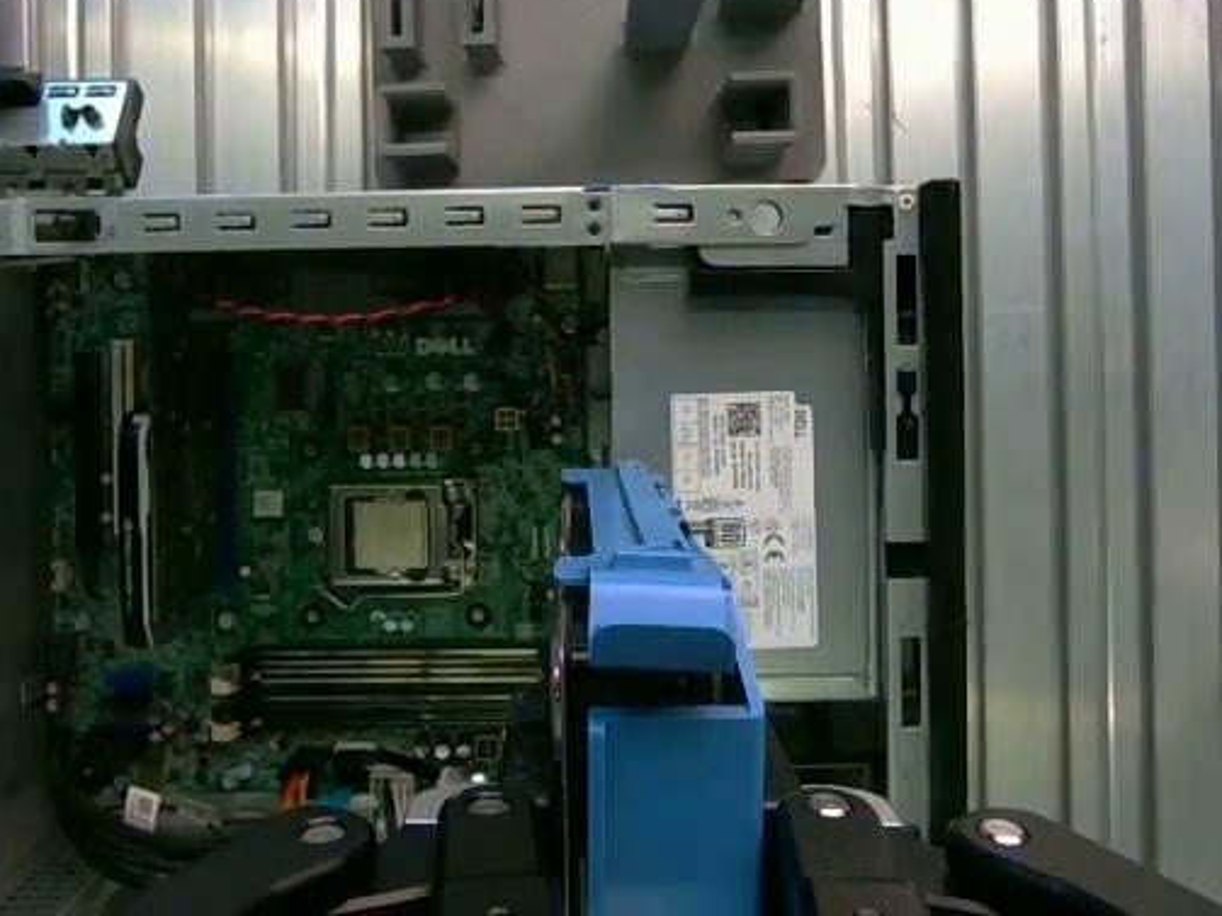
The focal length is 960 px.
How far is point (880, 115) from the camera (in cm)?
44.7
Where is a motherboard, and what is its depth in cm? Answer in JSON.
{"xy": [314, 453], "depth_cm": 42.9}
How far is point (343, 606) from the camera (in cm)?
42.7
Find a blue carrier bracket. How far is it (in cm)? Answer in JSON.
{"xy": [674, 771], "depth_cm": 10.8}
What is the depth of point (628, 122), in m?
0.44
